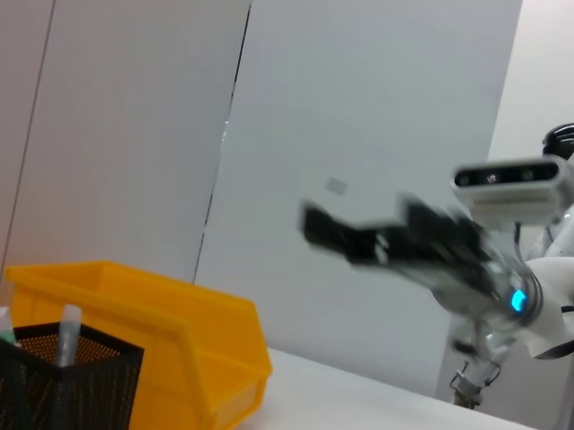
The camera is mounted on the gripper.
Looking at the spot at pixel (197, 295) and the spot at pixel (406, 360), the camera sits closer to the spot at pixel (197, 295).
Of the spot at pixel (6, 357) and the spot at pixel (374, 279), the one in front from the camera's view is the spot at pixel (6, 357).
The distance from the camera to the spot at pixel (123, 67) is 0.652 m.
The segment joining the spot at pixel (197, 295) and the spot at pixel (6, 357) has a length of 0.244 m.
The distance between the lens and the spot at pixel (566, 9) is 2.462 m.
The spot at pixel (131, 194) has a depth from the camera of 0.717 m.
distance from the spot at pixel (566, 9) to the spot at pixel (406, 360) is roughly 2.186 m
